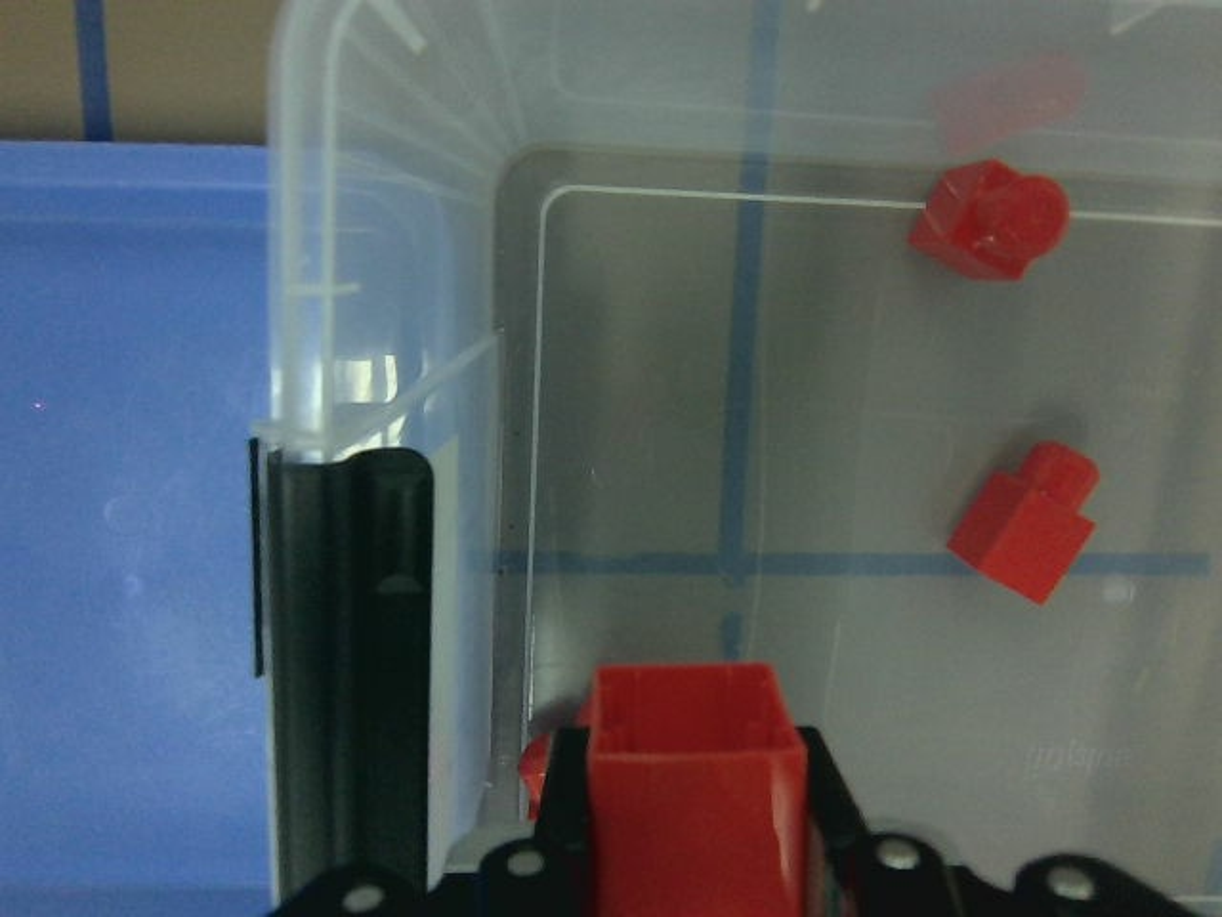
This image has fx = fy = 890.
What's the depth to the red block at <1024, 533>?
The red block at <1024, 533> sits about 0.322 m away.
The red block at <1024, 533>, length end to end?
around 0.056 m
